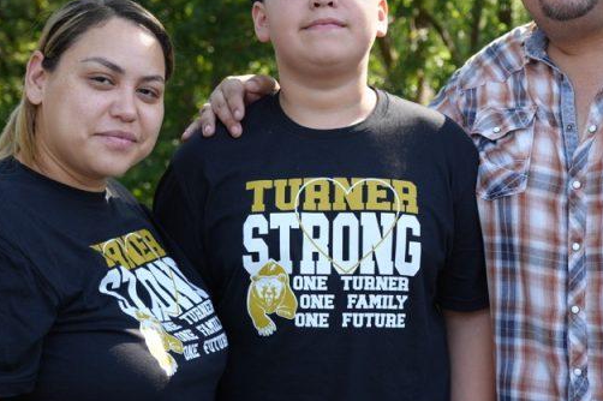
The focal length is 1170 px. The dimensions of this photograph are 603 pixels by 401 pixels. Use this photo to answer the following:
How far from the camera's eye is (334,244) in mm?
2437

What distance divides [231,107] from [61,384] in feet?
2.55

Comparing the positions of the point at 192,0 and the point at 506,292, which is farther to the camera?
the point at 192,0

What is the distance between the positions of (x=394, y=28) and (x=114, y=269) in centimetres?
774

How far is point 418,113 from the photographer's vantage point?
8.72 feet

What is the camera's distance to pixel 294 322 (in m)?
2.42

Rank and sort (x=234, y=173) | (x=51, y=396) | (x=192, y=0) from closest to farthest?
1. (x=51, y=396)
2. (x=234, y=173)
3. (x=192, y=0)

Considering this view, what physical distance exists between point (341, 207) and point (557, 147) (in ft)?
1.81

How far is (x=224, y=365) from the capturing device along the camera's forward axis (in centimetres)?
238

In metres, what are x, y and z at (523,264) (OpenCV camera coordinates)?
(0.50, 0.15, 2.63)

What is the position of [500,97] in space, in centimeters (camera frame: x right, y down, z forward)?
(48, -25, 278)

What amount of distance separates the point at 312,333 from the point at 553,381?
0.59 metres

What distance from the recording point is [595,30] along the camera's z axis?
8.76 feet

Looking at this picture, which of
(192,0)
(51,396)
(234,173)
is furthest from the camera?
(192,0)

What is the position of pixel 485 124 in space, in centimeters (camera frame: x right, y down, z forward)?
(44, -18, 275)

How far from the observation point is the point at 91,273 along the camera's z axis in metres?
2.20

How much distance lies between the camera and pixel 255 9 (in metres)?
2.70

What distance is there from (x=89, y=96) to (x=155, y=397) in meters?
0.60

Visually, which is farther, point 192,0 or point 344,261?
point 192,0

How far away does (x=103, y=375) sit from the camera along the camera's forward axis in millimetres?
2122

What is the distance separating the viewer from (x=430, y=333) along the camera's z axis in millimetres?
2530

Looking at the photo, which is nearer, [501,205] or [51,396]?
[51,396]

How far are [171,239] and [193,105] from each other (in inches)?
279
